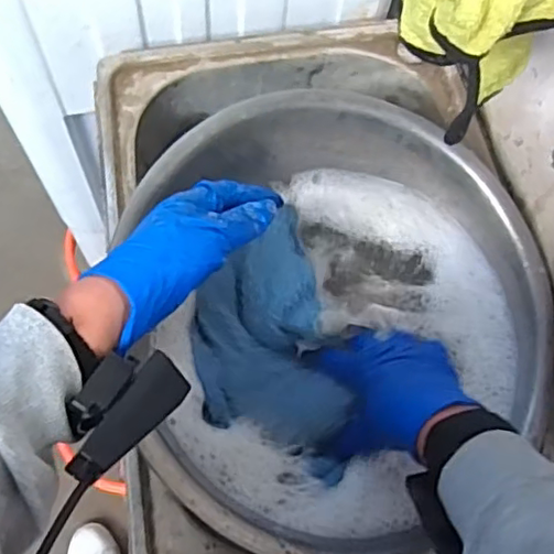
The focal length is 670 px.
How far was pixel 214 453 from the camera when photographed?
531mm

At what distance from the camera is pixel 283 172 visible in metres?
0.634

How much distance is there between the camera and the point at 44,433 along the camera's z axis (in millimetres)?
333

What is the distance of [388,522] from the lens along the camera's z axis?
0.515 metres

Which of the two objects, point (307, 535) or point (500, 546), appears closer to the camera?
point (500, 546)

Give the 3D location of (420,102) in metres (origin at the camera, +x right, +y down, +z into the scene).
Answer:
(0.154, -0.187, 0.708)

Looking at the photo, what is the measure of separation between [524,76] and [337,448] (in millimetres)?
358

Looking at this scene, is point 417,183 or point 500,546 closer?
point 500,546

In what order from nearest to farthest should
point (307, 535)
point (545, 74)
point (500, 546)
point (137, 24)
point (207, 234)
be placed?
1. point (500, 546)
2. point (207, 234)
3. point (307, 535)
4. point (545, 74)
5. point (137, 24)

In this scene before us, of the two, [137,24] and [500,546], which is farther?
[137,24]

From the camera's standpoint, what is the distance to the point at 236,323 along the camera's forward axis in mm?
586

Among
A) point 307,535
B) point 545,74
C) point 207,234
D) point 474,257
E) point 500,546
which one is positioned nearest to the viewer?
point 500,546

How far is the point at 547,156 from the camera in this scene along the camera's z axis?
563 millimetres

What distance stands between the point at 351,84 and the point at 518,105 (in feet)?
0.692

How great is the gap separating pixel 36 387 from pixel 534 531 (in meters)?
0.254

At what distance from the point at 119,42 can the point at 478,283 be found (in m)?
0.441

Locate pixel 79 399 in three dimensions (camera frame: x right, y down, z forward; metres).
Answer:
(-0.098, 0.061, 0.340)

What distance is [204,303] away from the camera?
58.4 cm

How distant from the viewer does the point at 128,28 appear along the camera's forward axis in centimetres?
68.4

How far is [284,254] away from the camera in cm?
59.9

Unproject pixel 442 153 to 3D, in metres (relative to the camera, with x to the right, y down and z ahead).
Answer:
(0.147, -0.110, 0.591)

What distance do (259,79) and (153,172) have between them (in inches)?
9.34

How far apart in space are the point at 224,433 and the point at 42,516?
0.223 meters
